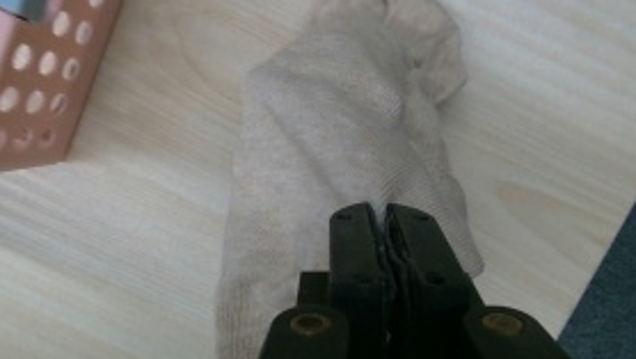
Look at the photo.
The basket at (24, 78) or point (632, 165), which one's closer? Answer: basket at (24, 78)
For this image, determine the depth of point (607, 289). In m, please. No need to be exact. Answer: 0.87
What depth would a depth sensor at the camera report for point (538, 133), in m? No need to be exact. Answer: 0.21
